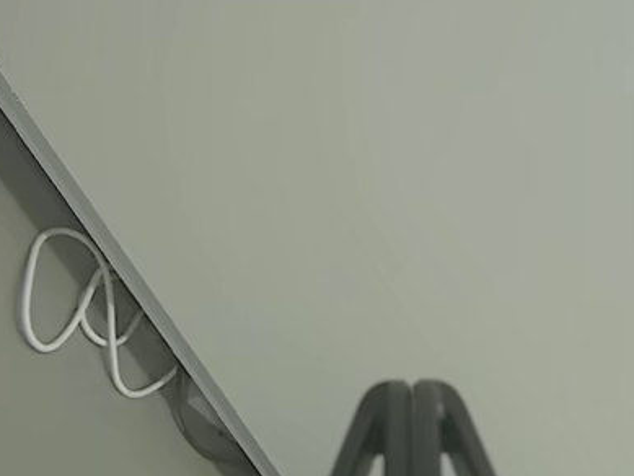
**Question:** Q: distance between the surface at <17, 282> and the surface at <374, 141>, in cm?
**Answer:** 35.4 centimetres

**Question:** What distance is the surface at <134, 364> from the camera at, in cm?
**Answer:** 86.8 centimetres

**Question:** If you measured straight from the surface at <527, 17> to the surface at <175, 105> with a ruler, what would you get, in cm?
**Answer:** 30.1 centimetres

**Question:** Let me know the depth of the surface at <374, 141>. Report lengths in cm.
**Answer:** 69.1 centimetres

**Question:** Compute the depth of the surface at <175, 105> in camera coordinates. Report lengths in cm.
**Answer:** 71.7 centimetres

